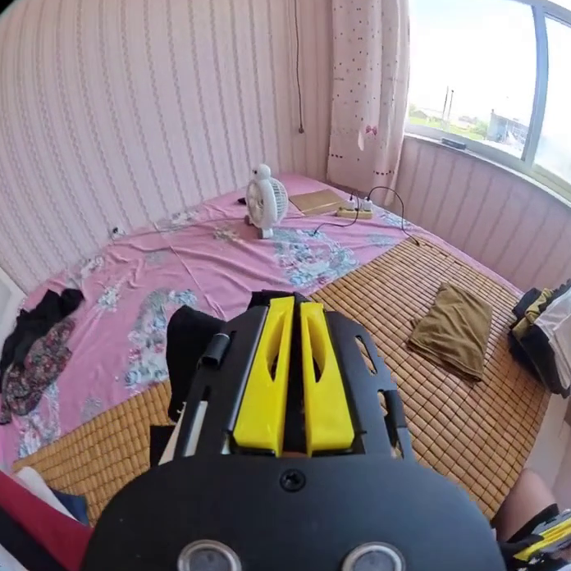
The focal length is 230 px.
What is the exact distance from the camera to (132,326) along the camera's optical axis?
70.4 cm

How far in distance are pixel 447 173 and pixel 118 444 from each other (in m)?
1.947

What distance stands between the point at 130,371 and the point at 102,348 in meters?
0.190

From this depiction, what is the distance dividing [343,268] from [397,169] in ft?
3.536

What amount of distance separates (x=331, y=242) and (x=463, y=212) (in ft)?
3.228

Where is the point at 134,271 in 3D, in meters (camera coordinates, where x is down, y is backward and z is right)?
(-0.074, -0.948, -0.706)

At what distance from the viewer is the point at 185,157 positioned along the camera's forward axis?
4.135 feet

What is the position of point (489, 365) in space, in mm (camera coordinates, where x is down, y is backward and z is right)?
(219, -463, 574)

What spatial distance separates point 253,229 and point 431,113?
4.807ft

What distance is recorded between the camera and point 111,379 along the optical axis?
21.70 inches

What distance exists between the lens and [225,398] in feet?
0.224

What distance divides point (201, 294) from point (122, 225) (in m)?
0.975

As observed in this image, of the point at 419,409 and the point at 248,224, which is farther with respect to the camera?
the point at 248,224

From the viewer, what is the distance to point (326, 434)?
5.8 centimetres

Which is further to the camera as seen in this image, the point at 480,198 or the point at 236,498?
the point at 480,198

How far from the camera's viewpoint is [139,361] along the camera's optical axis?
1.962 ft

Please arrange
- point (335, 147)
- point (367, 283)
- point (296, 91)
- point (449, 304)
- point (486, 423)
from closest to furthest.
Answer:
point (486, 423) < point (449, 304) < point (367, 283) < point (296, 91) < point (335, 147)

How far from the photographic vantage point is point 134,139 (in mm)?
1027

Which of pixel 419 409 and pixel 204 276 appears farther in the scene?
pixel 204 276

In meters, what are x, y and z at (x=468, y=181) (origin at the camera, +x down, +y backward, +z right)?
(-0.646, -1.032, 1.079)

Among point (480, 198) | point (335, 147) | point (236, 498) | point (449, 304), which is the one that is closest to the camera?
point (236, 498)

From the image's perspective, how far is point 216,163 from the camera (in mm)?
1392

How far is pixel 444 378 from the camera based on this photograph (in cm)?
47.0
